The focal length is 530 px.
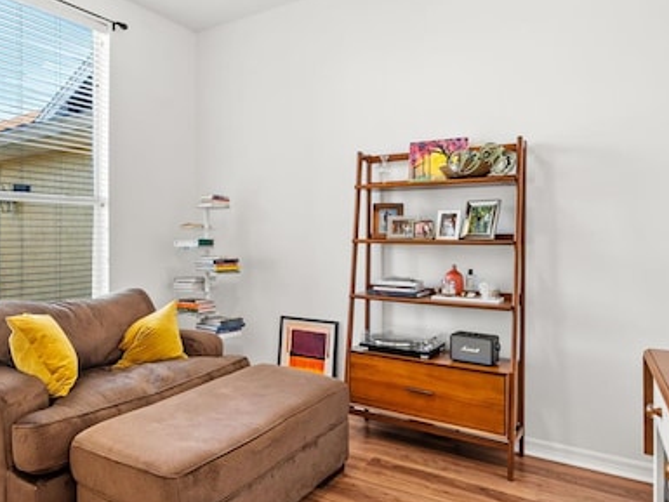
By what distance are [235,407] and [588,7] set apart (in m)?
2.68

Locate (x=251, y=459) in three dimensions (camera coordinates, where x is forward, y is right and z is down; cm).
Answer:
(194, -32, 77)

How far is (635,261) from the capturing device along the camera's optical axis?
2864 millimetres

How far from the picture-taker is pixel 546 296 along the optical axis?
3.06 meters

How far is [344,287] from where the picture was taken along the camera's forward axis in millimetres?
3631

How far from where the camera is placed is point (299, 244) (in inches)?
149

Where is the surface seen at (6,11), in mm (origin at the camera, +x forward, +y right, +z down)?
(2820, -1935, -1416)

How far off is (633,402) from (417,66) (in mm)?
2172

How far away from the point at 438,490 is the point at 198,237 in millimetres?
2529

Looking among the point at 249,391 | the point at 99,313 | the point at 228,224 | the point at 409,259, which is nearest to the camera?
the point at 249,391

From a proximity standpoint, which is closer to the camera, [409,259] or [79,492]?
[79,492]

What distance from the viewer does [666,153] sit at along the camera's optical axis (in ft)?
9.15

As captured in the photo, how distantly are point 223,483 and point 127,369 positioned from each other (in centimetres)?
116

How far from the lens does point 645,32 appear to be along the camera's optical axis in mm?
2812

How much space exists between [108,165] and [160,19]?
4.15ft

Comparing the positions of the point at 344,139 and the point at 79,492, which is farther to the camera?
the point at 344,139

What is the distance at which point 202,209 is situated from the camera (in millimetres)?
4116

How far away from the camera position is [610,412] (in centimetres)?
294

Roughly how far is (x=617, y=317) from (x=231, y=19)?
327 centimetres

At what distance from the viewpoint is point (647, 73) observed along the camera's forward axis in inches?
111

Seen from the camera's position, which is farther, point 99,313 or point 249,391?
point 99,313

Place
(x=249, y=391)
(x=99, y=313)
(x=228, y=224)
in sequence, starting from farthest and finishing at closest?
(x=228, y=224) > (x=99, y=313) > (x=249, y=391)

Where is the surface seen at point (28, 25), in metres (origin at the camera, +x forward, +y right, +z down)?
(2.95, -1.87, -1.39)
